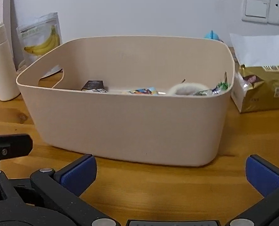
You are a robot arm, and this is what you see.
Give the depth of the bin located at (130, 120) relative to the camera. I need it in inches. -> About 10.0 inches from the camera.
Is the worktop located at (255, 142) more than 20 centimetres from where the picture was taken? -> Yes
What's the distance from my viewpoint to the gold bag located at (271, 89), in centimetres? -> Roughly 35.0 centimetres.
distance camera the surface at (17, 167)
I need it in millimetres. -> About 322 millimetres.
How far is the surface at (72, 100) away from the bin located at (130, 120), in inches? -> Around 2.7 inches, point to point.
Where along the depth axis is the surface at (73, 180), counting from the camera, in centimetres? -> 10.6 centimetres from the camera.
